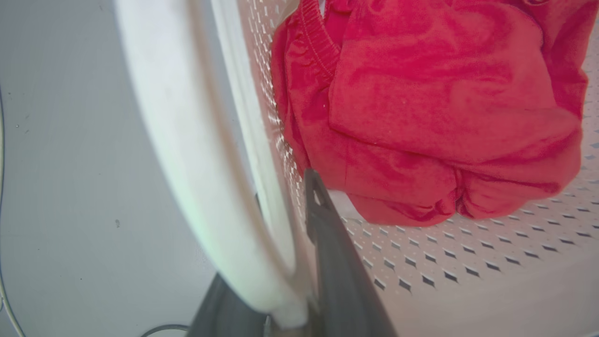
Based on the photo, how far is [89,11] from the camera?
0.455 metres

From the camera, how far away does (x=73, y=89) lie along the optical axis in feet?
1.478

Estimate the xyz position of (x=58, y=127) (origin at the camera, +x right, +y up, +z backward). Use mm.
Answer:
(-491, 66, -448)

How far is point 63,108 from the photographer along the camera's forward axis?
450mm

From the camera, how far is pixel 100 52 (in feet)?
1.476

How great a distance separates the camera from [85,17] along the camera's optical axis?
17.92 inches

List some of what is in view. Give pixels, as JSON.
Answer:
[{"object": "laundry basket", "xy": [468, 261]}]

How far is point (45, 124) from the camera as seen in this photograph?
1.479ft

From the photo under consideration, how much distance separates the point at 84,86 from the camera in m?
0.449

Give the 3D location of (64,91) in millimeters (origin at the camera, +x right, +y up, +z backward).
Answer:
(-482, 141, -452)

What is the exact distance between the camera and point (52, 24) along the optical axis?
460mm
